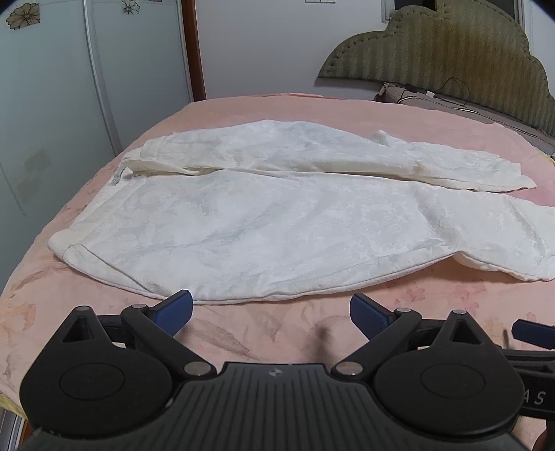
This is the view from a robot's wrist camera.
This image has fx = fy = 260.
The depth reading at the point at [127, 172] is 38.5 cm.
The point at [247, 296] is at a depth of 20.9 cm.
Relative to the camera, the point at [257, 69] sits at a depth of 139.7 cm.
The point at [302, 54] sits 128.6 cm from the camera.
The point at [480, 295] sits 19.2 cm from the camera.
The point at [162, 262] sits 23.2 cm from the camera.
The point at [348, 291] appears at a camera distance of 21.3 cm.
